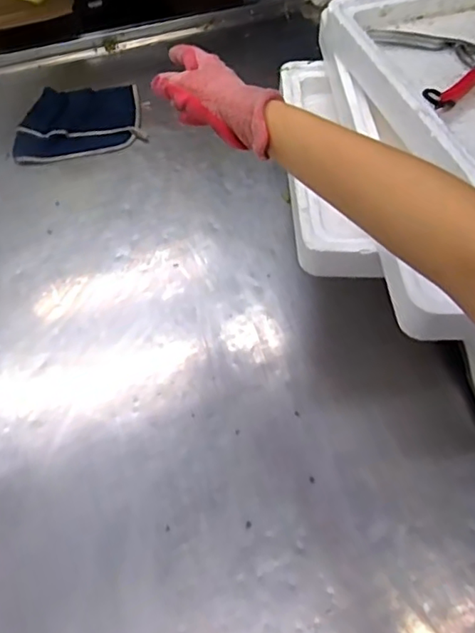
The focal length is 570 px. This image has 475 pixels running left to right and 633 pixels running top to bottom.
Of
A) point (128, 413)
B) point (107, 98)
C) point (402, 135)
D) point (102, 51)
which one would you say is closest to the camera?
point (402, 135)

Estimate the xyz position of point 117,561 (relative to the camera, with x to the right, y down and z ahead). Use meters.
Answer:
(-0.107, 0.197, 0.552)

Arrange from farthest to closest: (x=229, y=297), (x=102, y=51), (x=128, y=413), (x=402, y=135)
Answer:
(x=102, y=51), (x=229, y=297), (x=128, y=413), (x=402, y=135)

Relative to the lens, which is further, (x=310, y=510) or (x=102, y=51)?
(x=102, y=51)

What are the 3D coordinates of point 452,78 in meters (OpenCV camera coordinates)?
(0.222, -0.246, 0.568)

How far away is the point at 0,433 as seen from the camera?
60.3cm

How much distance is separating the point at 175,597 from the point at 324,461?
0.172 metres

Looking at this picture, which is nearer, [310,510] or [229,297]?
[310,510]

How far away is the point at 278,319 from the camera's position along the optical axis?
66.7cm

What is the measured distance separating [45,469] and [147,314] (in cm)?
18.6

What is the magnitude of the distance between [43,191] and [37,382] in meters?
0.267

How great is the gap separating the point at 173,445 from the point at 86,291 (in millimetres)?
206

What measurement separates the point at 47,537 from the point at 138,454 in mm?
102

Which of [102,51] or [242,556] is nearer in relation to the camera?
[242,556]

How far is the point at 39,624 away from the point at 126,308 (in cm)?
29.0

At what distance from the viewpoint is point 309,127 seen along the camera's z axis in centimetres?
37.5

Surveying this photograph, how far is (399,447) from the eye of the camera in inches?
24.23

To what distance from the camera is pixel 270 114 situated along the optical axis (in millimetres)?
389

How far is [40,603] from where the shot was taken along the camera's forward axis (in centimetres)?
54.2

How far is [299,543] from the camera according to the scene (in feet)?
1.851

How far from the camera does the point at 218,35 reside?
0.961m

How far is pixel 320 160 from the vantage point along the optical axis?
37.1 centimetres

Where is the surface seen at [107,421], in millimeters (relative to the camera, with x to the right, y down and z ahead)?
(-133, 97, 608)
